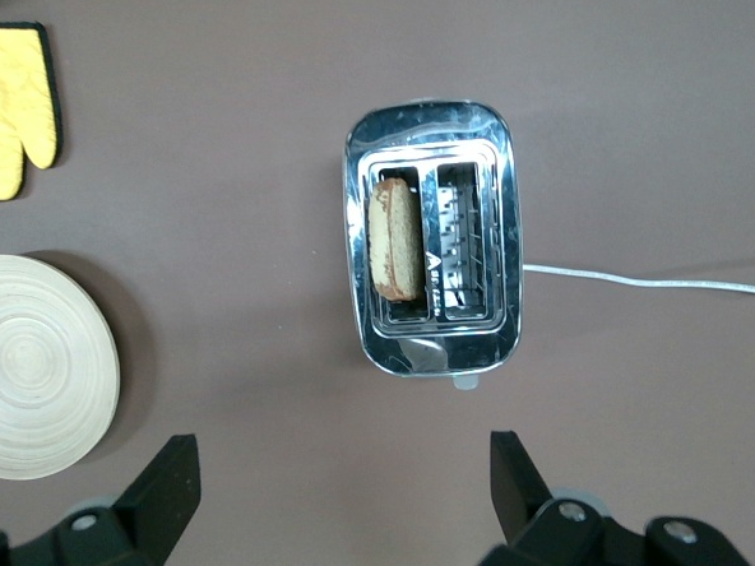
Lining the jaws up with the bread slice at (x=395, y=235) requires a translation of 28 mm right and 53 mm up.
Compared with the fingertips, the toaster at (x=447, y=148) sits off to the side by 73 mm right.
Along the tool axis, the toaster at (x=447, y=148) sits beyond the tool tip by 280 mm.
Looking through the camera, the bread slice at (x=395, y=235) is about 416 mm away.
